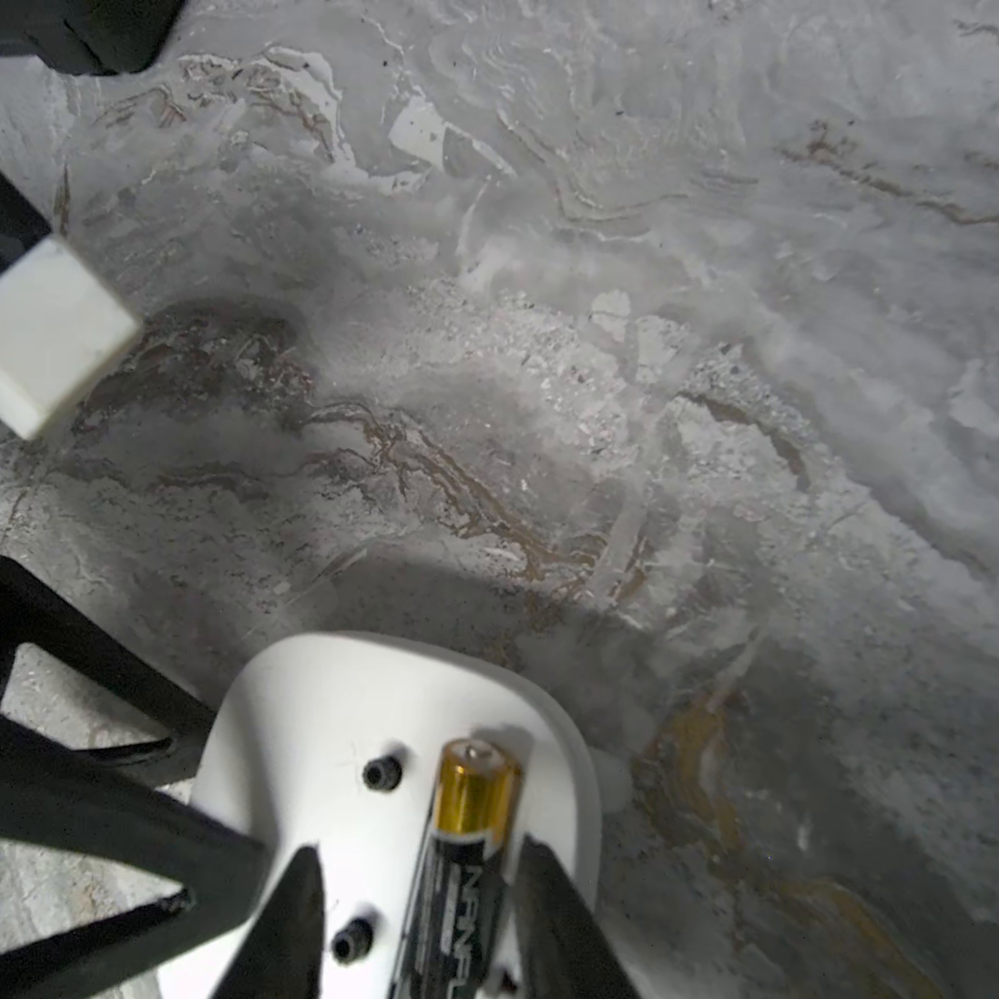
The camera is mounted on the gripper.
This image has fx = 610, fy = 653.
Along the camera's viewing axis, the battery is eleven centimetres out.
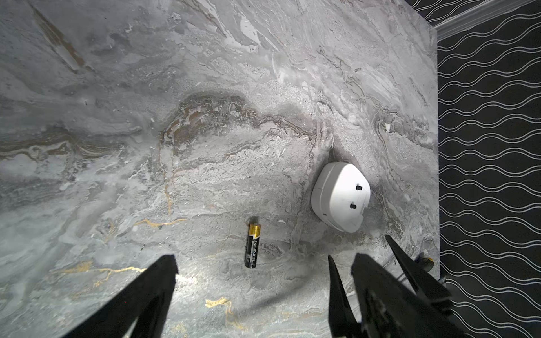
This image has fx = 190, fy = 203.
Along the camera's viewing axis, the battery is twenty-three centimetres out.
